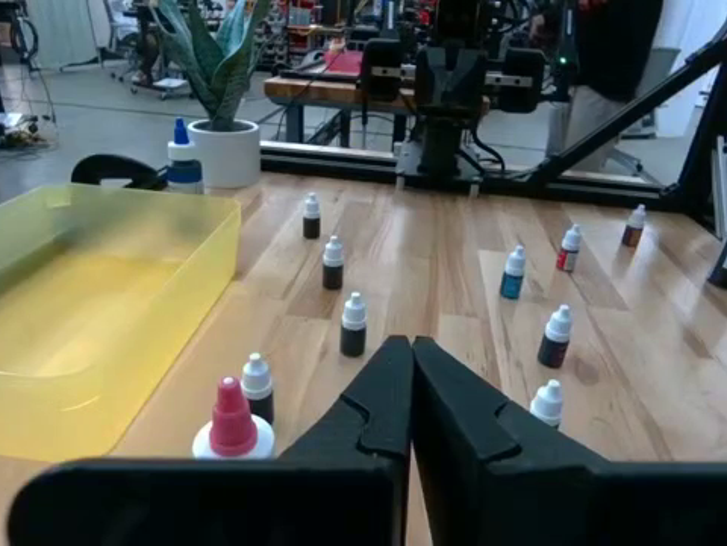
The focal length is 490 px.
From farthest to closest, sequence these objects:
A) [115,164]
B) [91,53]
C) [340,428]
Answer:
1. [91,53]
2. [115,164]
3. [340,428]

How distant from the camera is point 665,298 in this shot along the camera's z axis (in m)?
0.423

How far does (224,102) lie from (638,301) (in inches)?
22.04

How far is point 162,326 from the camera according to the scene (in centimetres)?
30.4

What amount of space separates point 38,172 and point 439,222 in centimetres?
287.9

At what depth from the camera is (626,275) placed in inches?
17.95

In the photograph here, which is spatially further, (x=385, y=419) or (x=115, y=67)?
(x=115, y=67)

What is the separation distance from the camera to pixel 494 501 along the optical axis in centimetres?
5.5

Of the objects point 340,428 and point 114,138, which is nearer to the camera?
point 340,428

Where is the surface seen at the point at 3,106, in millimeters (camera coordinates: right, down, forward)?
(-2444, -1126, 3346)

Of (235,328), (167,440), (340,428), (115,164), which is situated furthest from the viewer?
(115,164)

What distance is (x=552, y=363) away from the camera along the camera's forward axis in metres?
0.335

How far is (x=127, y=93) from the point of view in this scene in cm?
389.2

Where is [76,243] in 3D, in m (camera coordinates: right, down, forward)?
(-0.266, -0.027, 0.457)

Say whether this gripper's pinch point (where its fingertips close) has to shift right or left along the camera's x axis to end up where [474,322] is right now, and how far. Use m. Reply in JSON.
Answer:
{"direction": "right", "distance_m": 0.074}

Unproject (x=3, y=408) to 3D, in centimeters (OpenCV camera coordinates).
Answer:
(-17.2, 6.5, 23.4)

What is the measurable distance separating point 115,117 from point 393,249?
359.5cm

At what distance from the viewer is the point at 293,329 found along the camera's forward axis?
356 mm

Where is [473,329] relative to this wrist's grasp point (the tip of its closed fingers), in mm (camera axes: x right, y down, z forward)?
(71, 23, 258)

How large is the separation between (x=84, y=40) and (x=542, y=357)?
4.911 m

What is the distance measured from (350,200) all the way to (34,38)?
4367 millimetres

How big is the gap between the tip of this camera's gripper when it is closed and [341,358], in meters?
0.225

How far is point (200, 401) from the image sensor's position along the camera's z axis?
0.290 m

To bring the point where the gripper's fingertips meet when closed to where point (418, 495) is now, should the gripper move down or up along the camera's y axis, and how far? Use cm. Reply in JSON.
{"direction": "down", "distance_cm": 9.0}

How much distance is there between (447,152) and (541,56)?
0.620 ft

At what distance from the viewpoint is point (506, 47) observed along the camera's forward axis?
517mm

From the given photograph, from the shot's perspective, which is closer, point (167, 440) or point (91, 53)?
point (167, 440)
